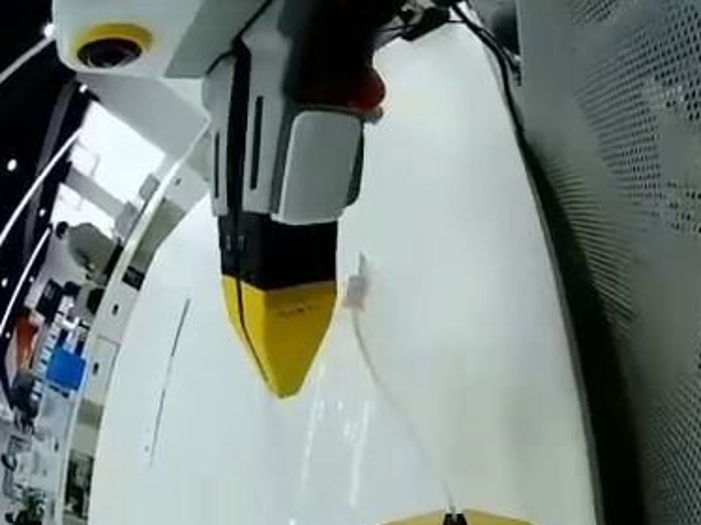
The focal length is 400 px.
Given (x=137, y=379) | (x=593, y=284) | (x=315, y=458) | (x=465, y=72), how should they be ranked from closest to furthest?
(x=593, y=284) → (x=315, y=458) → (x=465, y=72) → (x=137, y=379)

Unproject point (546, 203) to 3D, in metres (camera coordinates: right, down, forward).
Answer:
(0.136, -0.046, 0.257)

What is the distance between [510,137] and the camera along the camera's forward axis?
11.48 inches

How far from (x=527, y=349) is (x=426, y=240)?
125 mm

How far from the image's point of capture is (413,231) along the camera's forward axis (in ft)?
1.010

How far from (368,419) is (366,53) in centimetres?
20.8

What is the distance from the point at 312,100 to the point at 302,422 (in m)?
0.246

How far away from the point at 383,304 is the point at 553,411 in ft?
0.496

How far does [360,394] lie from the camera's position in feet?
0.832

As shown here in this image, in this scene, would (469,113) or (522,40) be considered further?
(469,113)

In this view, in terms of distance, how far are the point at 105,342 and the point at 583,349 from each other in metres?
2.646

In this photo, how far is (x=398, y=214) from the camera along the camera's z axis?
1.103 ft

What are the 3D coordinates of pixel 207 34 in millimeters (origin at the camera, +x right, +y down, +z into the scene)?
(-47, -69, 100)

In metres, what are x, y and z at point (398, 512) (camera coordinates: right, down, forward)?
(0.020, 0.136, 0.186)

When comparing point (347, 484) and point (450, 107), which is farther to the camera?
point (450, 107)

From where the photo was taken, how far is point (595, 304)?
0.183 metres

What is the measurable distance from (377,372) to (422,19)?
2.031ft

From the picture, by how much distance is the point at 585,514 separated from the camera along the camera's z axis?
0.394 ft

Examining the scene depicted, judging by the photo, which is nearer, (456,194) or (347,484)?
(347,484)

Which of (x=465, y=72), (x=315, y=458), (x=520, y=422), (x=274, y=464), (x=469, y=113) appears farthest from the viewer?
(x=465, y=72)

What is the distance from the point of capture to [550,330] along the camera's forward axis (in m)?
0.182

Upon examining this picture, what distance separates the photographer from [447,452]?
187 mm

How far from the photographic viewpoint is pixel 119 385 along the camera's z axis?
879 mm
